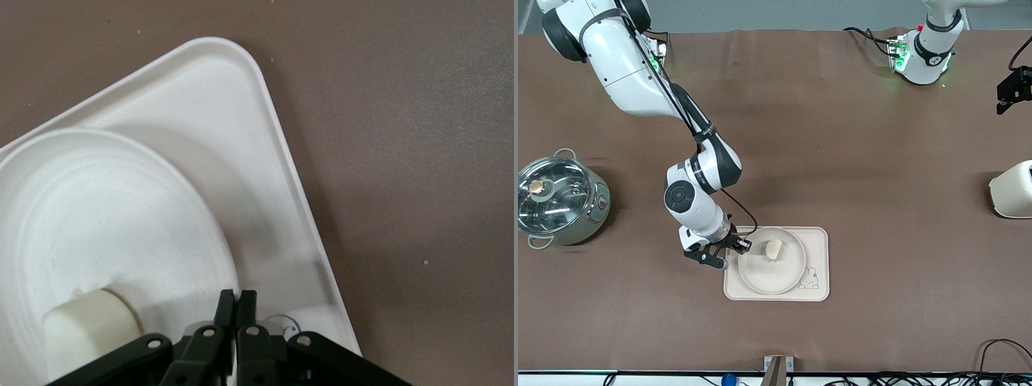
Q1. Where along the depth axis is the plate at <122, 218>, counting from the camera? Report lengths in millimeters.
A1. 184 millimeters

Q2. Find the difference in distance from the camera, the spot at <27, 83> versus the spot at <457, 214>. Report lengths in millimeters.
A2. 67 millimeters

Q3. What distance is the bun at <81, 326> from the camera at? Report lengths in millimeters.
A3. 164 millimeters

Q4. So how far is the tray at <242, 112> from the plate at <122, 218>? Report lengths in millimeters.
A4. 94 millimeters

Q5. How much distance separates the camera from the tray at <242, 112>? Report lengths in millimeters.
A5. 169 millimeters

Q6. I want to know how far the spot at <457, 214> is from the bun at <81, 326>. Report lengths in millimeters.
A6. 201 millimeters

